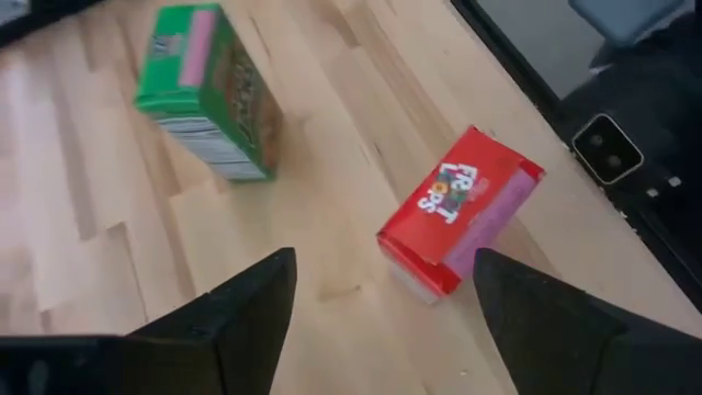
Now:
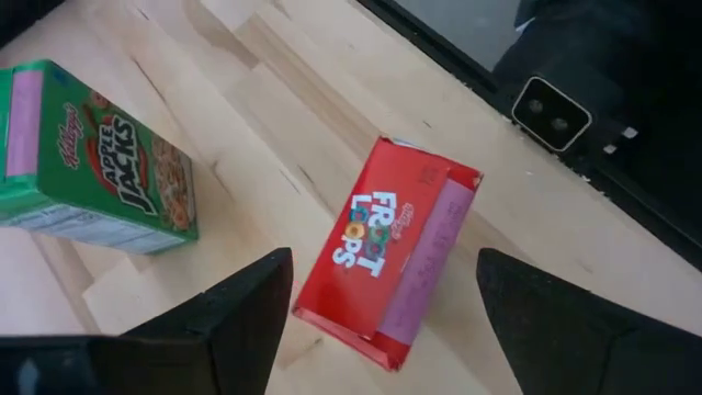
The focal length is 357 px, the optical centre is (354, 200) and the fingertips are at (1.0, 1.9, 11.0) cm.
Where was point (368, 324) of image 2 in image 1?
[435, 254]
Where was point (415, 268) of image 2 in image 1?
[479, 225]
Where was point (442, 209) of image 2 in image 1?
[510, 189]
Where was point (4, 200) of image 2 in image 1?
[171, 103]
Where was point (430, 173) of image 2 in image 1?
[506, 161]
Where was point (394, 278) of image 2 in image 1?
[463, 228]
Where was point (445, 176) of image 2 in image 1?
[518, 165]
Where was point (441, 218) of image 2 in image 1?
[507, 196]
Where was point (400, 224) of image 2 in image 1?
[476, 191]
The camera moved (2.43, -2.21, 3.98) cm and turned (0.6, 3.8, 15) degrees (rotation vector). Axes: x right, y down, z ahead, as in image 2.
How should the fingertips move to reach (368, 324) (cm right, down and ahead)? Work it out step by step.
Same point in image 1: (435, 254)
Lens distortion: small
With the camera's turn undone = (435, 254) rotated by (-0.6, -3.8, -15) degrees = (422, 238)
Shift in y = 238 - 324 = -86 px
Pixels from centre = 238 - 200 = 38 px
Depth = (focal length × move down - pixels from centre × move ahead) / shift = (357 × (-2.21) - 38 × 3.98) / (-86) = (-788.97 - 151.24) / (-86) = -940.21 / (-86) = 10.9 cm
Right of the camera = (x - centre x) × depth / focal length = (368 - 354) × 10.9 / 357 = 0.4 cm
Down from the camera = (y - centre y) × depth / focal length = (324 - 200) × 10.9 / 357 = 3.8 cm
Offset = (right, down, depth) - fingertips = (0.4, 3.8, 10.9) - (1.0, 1.9, 11.0) = (-0.6, 1.9, -0.1) cm
Between the fingers? maybe
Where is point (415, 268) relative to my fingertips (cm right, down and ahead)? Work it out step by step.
Same point in image 1: (479, 225)
Lens distortion: small
With the camera's turn undone = (479, 225) rotated by (-0.6, -3.8, -15) degrees = (456, 199)
Shift in y = 199 - 268 = -69 px
Pixels from centre = 199 - 200 = -1 px
Depth = (focal length × move down - pixels from centre × move ahead) / shift = (357 × (-2.21) - (-1) × 3.98) / (-69) = (-788.97 - (-3.98)) / (-69) = -784.99 / (-69) = 11.4 cm
Right of the camera = (x - centre x) × depth / focal length = (415 - 354) × 11.4 / 357 = 1.9 cm
Down from the camera = (y - centre y) × depth / focal length = (268 - 200) × 11.4 / 357 = 2.2 cm
Offset = (right, down, depth) - fingertips = (1.9, 2.2, 11.4) - (1.0, 1.9, 11.0) = (0.9, 0.3, 0.4) cm
Between the fingers? yes
